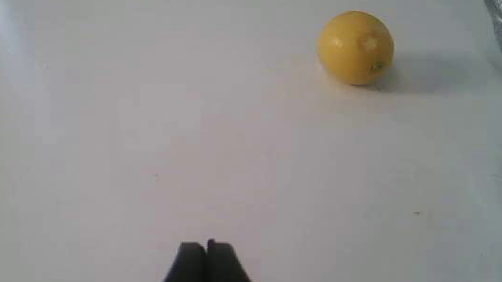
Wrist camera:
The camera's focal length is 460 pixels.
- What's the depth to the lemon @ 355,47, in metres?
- It's 0.373 m away.
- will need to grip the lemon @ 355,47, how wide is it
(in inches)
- About 2.5 in.
